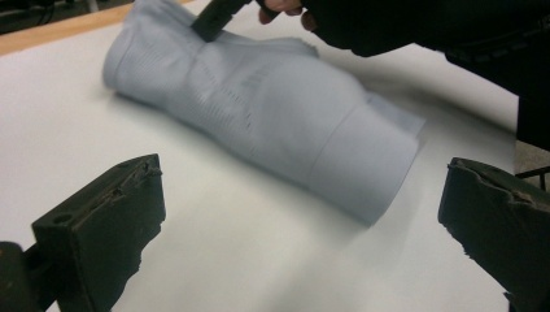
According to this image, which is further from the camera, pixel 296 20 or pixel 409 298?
pixel 296 20

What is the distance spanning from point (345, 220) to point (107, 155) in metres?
0.194

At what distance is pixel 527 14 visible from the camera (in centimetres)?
21.6

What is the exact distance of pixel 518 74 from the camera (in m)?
0.252

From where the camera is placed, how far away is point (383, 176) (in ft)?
0.611

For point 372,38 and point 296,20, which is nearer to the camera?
point 372,38

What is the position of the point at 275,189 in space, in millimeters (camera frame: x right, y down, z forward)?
(2, 26, 220)

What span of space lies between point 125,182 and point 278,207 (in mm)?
145

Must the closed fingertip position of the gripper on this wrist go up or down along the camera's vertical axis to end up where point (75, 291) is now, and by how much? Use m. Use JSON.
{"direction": "down", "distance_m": 0.022}

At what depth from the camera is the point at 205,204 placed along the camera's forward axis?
204mm

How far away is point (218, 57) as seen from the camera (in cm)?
25.8

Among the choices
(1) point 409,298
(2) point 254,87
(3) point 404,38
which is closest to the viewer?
(1) point 409,298

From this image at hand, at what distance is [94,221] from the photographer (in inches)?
2.41

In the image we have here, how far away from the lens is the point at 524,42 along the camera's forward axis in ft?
0.753

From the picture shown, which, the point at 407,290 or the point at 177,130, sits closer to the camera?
the point at 407,290

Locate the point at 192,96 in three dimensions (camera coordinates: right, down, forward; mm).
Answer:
(-67, -49, 233)

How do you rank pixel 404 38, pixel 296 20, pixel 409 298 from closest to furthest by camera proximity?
pixel 409 298
pixel 404 38
pixel 296 20

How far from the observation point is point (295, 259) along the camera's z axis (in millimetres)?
183

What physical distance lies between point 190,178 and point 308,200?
0.305ft

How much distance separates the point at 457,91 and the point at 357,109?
0.241 metres

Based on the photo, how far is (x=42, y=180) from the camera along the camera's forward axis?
20.4 cm

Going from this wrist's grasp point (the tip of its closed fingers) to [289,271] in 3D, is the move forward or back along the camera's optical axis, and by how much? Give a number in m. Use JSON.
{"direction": "forward", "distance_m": 0.065}

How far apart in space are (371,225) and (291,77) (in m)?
0.127

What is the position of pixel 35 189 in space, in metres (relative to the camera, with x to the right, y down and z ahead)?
(-0.169, 0.024, 0.197)

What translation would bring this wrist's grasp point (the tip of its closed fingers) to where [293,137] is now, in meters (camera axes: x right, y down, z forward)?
(0.004, -0.020, 0.094)

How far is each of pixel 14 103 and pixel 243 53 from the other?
214 millimetres

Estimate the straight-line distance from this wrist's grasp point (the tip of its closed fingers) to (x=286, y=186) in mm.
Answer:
111
